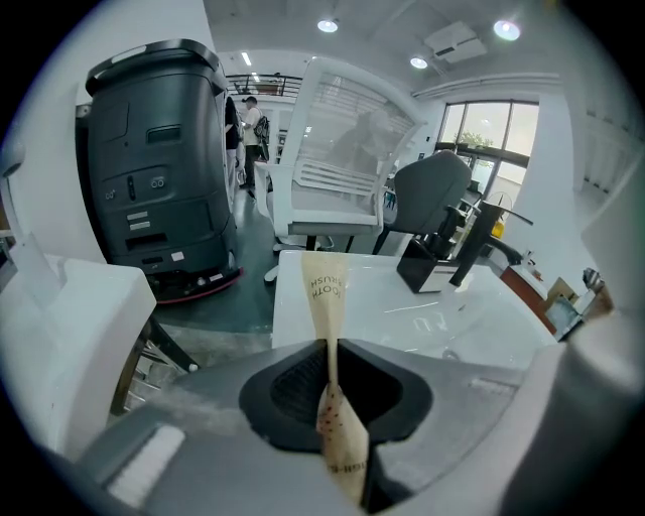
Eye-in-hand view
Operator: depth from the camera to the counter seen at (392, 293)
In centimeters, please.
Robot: 20.8
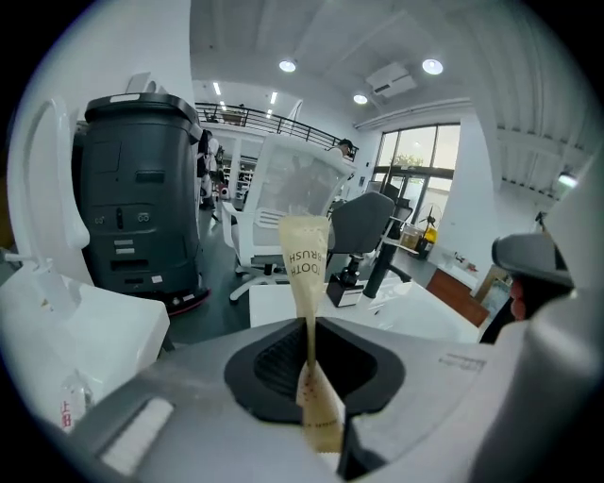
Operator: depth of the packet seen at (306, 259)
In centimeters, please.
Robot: 11.0
